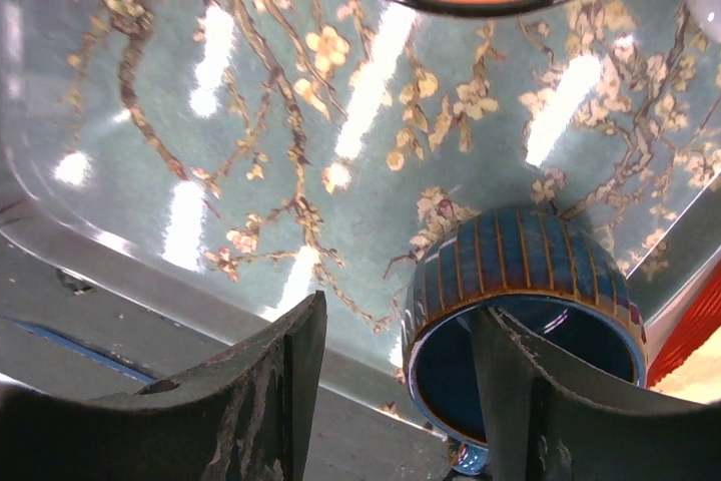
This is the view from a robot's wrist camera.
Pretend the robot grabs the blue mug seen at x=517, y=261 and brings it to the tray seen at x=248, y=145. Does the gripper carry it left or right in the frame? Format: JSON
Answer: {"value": "left"}
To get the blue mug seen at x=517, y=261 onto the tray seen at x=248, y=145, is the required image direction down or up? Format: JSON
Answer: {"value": "up"}
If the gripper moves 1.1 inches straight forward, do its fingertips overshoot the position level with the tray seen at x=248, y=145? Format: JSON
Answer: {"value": false}
